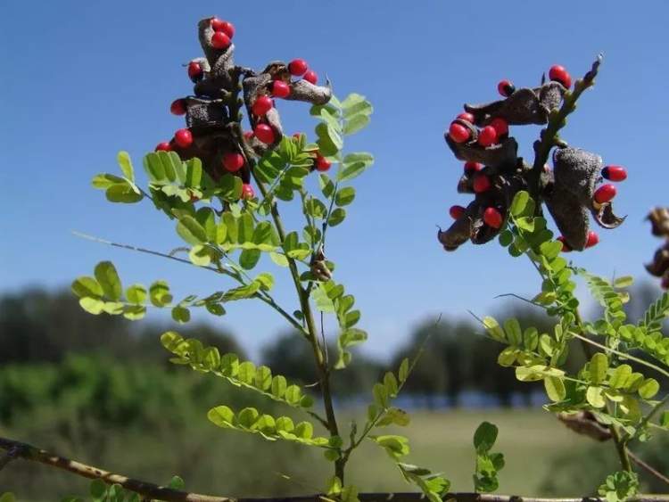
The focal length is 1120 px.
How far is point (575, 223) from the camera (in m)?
0.339
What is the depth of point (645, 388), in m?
0.324
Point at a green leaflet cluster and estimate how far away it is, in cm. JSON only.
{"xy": [152, 295], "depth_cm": 29.6}
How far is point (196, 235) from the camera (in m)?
0.293
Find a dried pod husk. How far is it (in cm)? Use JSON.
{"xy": [577, 195], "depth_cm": 33.0}
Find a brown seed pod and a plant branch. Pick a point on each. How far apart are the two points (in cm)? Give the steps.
Brown seed pod: pixel (520, 106), depth ≈ 34.2 cm
Plant branch: pixel (310, 335), depth ≈ 31.9 cm
Offset in the image plane ≈ 9.3 cm
Depth offset = 34.2 - 31.9 = 2.3 cm
Straight-line distance = √(offset in the image plane² + depth offset²) = √(9.3² + 2.3²) = 9.6 cm
